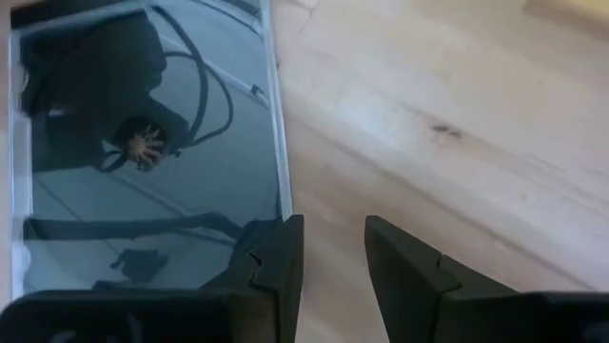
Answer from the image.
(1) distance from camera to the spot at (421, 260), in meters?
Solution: 0.071 m
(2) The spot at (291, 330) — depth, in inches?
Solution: 3.2 in
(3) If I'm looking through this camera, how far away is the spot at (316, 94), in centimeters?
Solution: 12.5 cm
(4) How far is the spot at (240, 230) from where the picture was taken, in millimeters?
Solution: 124 mm
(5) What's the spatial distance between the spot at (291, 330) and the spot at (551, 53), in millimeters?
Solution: 129 mm
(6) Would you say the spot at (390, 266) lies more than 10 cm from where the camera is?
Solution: no
